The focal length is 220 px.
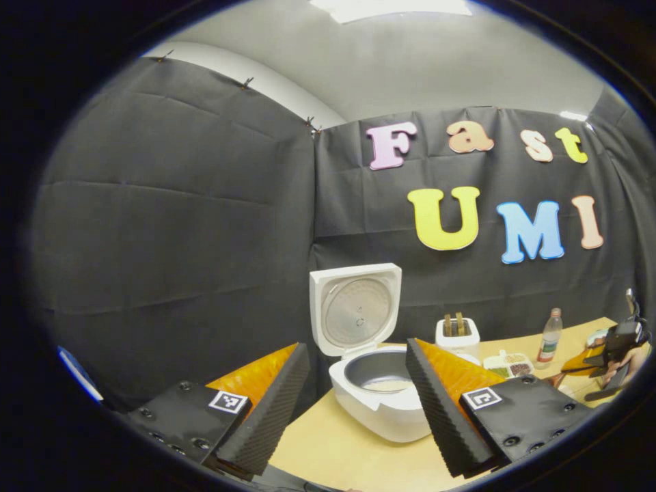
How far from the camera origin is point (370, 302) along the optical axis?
54.7cm

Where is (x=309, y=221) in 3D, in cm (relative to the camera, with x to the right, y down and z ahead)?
(-11.0, -16.8, 129.0)

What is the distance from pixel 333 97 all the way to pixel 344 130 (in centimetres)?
188.7

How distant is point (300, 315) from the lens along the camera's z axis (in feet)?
3.599

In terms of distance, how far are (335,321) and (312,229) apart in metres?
0.847

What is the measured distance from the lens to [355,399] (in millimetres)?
332

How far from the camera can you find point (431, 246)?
36.44 inches

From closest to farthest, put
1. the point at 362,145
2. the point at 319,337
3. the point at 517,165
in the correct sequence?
1. the point at 319,337
2. the point at 517,165
3. the point at 362,145

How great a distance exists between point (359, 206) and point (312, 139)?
0.748m

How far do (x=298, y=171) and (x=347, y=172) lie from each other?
0.978ft

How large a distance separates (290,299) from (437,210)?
0.879 meters

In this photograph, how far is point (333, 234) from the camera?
120.3cm

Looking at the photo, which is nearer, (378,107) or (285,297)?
(285,297)

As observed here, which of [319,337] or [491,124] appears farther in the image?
[491,124]

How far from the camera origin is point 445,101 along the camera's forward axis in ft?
6.105

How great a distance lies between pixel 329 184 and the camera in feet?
4.146

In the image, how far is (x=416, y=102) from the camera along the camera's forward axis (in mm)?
2095

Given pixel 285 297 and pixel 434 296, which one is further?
pixel 285 297

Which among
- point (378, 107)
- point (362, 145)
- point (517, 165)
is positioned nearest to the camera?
point (517, 165)

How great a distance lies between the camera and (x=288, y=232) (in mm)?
1136

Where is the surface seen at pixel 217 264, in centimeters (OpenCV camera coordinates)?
(-43.5, 7.8, 77.6)

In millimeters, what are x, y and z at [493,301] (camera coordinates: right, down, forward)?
(750, 291, 763)

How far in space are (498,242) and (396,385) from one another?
800 millimetres
